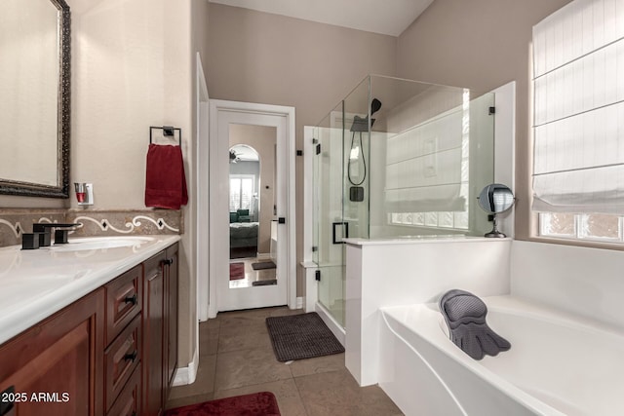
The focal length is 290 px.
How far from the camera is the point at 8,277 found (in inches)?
23.3

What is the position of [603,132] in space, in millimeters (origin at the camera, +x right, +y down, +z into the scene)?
(1488, -389, 1468)

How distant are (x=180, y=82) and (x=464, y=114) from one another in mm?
1976

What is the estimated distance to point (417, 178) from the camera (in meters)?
2.08

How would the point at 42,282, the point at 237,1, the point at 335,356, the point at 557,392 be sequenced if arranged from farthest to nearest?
1. the point at 237,1
2. the point at 335,356
3. the point at 557,392
4. the point at 42,282

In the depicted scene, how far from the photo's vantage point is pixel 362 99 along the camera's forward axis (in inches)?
83.7

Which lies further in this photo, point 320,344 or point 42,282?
point 320,344

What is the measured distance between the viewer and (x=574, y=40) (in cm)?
160

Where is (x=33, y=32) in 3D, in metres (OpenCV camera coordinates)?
(-1.28, -0.81, 1.32)

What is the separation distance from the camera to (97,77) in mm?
1637

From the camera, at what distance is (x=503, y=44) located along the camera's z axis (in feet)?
6.77

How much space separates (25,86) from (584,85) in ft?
9.07

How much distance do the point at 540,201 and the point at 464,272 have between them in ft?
2.08

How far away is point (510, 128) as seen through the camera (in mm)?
1996

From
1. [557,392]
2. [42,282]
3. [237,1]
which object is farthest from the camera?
[237,1]

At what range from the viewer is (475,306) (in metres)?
1.61

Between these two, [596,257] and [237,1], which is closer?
[596,257]

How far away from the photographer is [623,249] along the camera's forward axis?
1.43 m

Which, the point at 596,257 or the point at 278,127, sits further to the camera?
the point at 278,127

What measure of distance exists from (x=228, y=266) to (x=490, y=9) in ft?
10.3

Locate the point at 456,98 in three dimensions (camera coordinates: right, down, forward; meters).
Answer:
(1.09, -0.82, 2.15)

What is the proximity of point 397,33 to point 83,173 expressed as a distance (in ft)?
11.2

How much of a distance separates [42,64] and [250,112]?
174 centimetres
